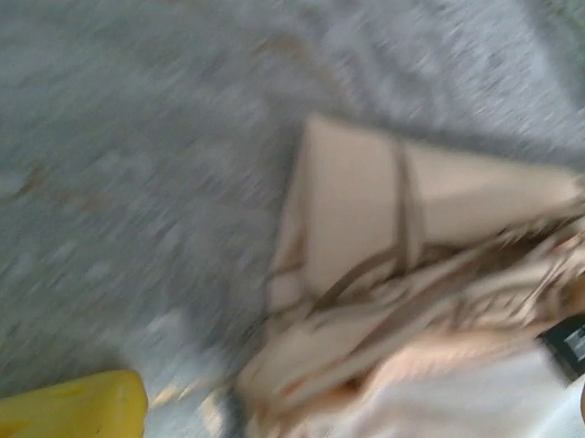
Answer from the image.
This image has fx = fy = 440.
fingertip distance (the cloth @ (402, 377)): 2 centimetres
